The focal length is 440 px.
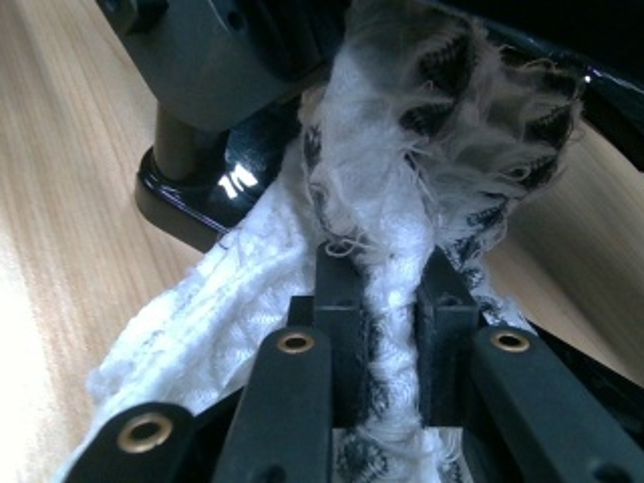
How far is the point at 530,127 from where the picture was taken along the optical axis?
8.6 centimetres

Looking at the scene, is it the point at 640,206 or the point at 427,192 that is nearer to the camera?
the point at 427,192

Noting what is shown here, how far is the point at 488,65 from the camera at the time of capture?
0.081m

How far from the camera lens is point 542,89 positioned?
0.084 meters

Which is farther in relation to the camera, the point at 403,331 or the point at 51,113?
the point at 51,113

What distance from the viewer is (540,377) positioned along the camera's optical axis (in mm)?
59

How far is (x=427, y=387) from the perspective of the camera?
7.6cm

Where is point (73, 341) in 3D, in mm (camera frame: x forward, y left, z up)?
(100, 56, -22)

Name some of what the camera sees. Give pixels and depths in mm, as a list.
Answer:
- white cloth (417,151): 85 mm

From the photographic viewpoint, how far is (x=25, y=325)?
9.9 cm

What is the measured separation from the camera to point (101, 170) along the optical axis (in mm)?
126

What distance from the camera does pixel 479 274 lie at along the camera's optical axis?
100 millimetres

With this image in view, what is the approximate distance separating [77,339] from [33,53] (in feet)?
0.316

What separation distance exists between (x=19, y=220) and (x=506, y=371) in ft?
0.379

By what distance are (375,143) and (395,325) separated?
1.33 inches

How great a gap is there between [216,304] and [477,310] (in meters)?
0.050

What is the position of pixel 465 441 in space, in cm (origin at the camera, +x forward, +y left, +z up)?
(7.4, -2.5, -3.5)

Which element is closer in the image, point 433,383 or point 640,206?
point 433,383
